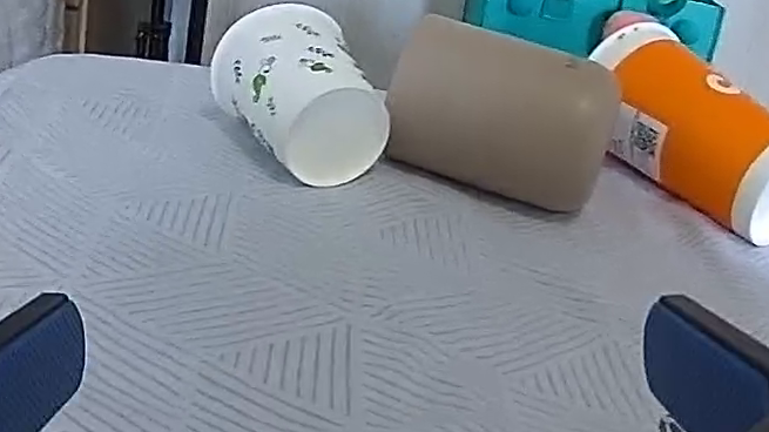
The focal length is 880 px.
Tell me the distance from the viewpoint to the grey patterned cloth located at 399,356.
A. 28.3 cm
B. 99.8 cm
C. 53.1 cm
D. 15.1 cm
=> A
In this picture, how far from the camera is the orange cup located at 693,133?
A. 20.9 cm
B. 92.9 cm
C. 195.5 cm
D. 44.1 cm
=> D
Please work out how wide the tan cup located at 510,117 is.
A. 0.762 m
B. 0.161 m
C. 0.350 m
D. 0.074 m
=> D
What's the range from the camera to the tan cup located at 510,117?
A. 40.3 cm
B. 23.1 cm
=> A
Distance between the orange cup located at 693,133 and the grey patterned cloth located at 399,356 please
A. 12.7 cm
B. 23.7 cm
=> B
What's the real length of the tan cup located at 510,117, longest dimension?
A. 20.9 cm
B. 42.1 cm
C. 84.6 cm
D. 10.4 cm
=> D
